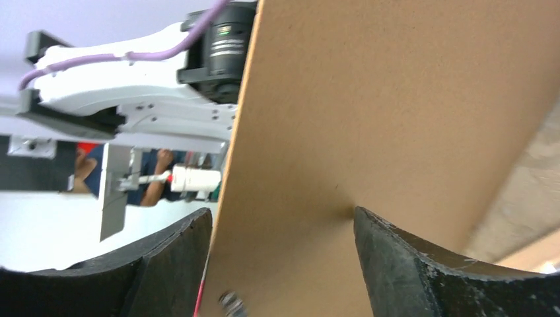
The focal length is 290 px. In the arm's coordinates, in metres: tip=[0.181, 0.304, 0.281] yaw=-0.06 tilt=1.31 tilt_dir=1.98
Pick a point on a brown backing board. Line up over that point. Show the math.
Brown backing board: pixel (399, 94)
Spot straight below the gripper: (512, 218)
Error right in the picture: about 0.046 m (measured parallel to the ground, though from here the point appears left of the landing spot)
Error up in the picture: about 0.058 m
Picture right, in the arm's axes = (cos(yaw), sin(yaw)) = (cos(-0.06), sin(-0.06)) = (0.998, -0.060)
Picture up, in the arm's axes = (-sin(yaw), cos(yaw)) = (0.060, 0.998)
Move = error right * picture right + error up * picture up = 0.046 * (0.998, -0.060) + 0.058 * (0.060, 0.998) = (0.049, 0.055) m
New position = tip + move = (0.181, 0.304) + (0.049, 0.055) = (0.230, 0.359) m
Length of the move = sqrt(0.049^2 + 0.055^2) = 0.074 m
Lined up before moving (within 0.02 m)? 0.074 >= 0.02, so no
